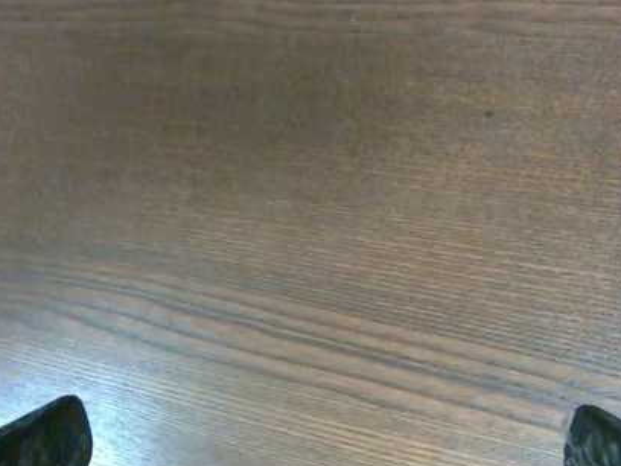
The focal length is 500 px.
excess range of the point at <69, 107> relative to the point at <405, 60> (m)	0.058
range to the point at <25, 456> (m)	0.076
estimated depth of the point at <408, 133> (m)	0.229
